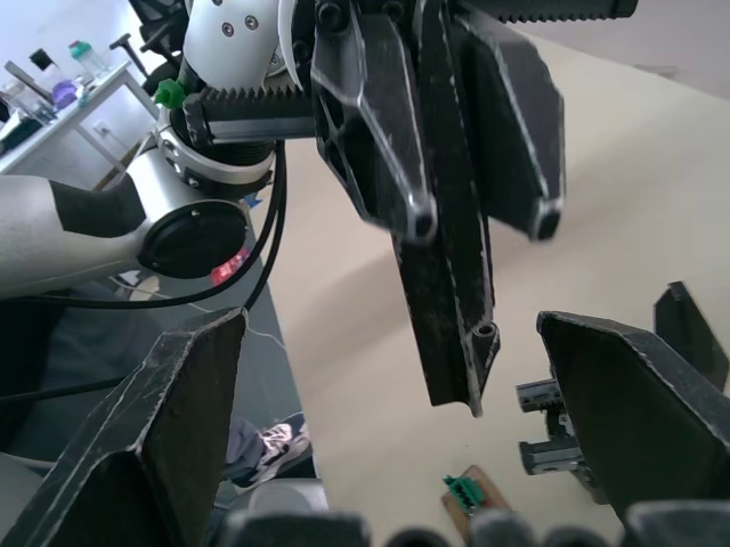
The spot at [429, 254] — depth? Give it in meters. 0.079 meters.
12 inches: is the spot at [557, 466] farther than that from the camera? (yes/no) No.
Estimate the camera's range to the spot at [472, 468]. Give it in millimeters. 251 millimeters.
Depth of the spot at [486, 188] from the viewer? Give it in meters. 0.074 meters.
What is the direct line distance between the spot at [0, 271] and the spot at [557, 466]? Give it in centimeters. 27.3 centimeters.
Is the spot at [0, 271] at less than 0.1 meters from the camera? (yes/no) No.
